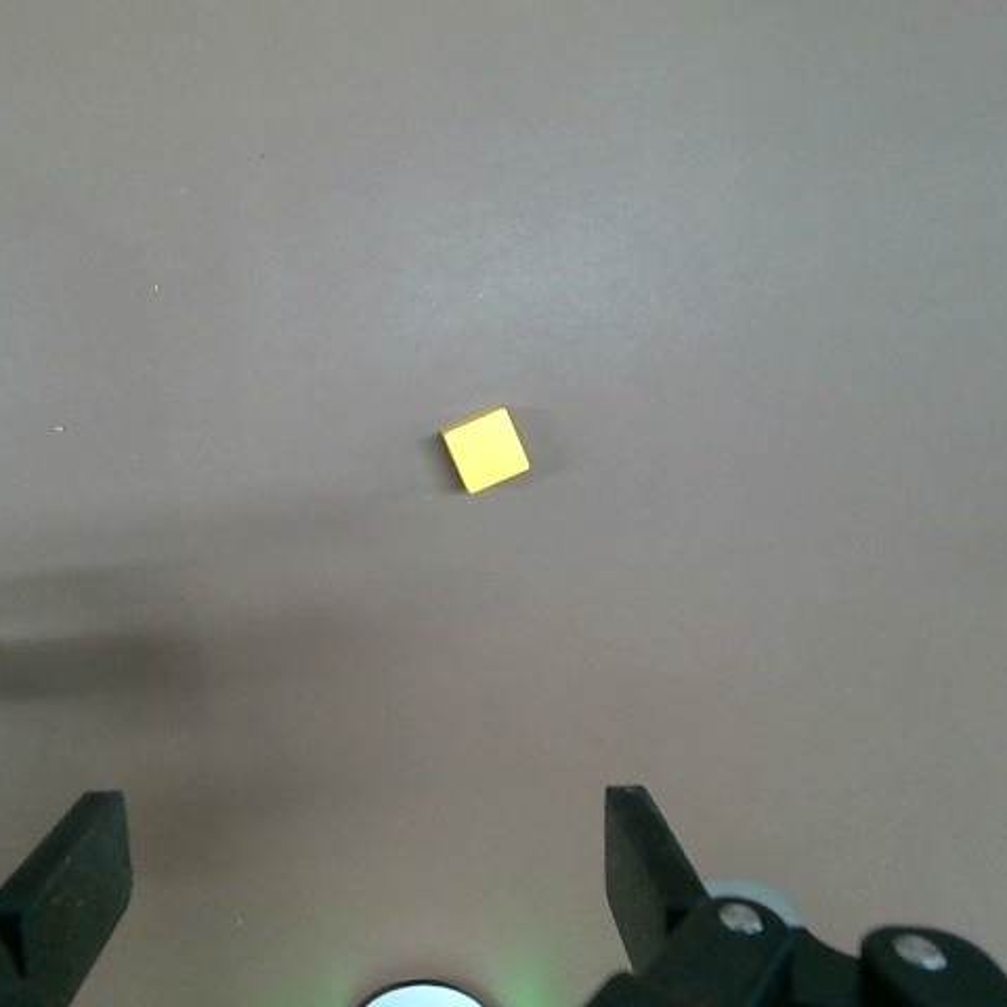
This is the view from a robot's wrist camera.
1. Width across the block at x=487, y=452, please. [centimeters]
Approximately 5.1 centimeters.
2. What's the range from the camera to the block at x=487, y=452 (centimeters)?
Approximately 61.6 centimeters.
